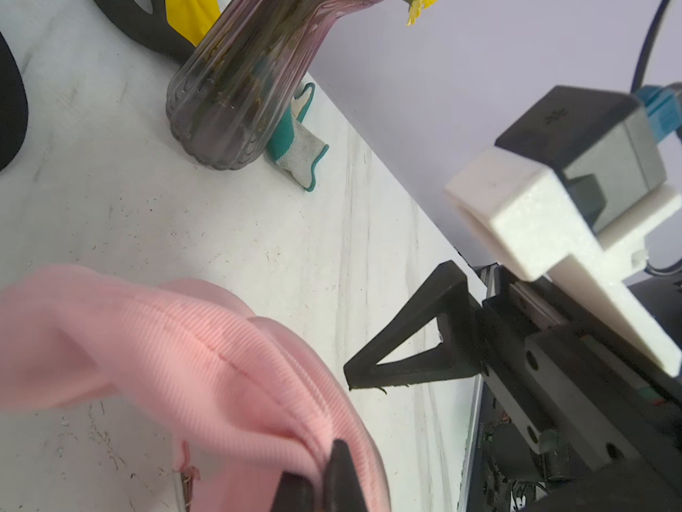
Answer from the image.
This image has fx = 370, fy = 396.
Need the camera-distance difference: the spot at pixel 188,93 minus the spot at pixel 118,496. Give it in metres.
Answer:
Compared with the spot at pixel 118,496, the spot at pixel 188,93 is farther from the lens by 0.082 metres.
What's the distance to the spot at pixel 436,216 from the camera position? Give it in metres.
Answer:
As far as I can tell, the spot at pixel 436,216 is 0.669 metres from the camera.
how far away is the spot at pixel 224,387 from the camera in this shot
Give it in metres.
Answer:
From where the picture was taken, the spot at pixel 224,387 is about 0.086 metres away.
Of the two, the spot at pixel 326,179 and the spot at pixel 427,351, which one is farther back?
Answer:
For the spot at pixel 326,179 versus the spot at pixel 427,351, the deeper object is the spot at pixel 326,179.
